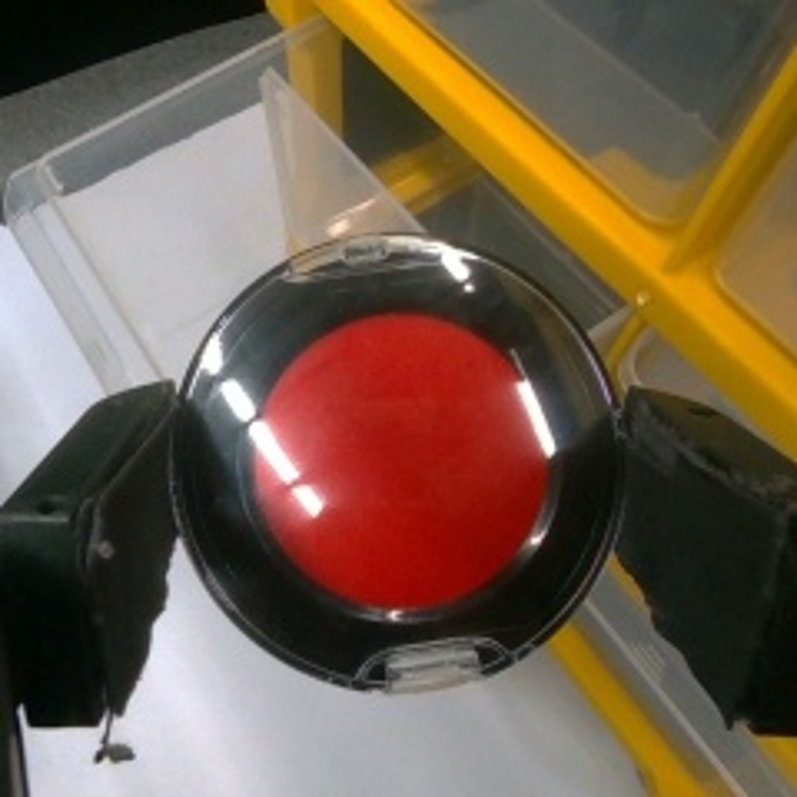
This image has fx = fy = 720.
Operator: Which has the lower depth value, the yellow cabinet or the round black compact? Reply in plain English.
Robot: Should be the round black compact.
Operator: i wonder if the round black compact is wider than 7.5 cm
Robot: nope
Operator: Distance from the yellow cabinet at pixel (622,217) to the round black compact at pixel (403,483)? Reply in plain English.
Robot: I get 8.9 cm.
